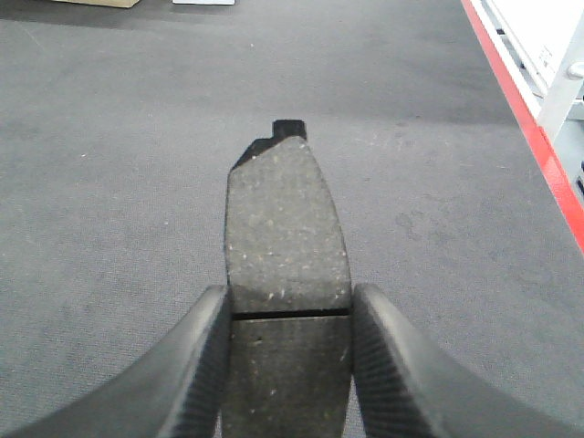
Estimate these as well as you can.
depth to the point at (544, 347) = 408 mm
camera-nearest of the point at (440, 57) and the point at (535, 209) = the point at (535, 209)
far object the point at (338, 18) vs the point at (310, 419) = the point at (338, 18)
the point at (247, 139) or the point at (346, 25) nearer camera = the point at (247, 139)
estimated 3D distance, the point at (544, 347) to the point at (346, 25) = 776 mm
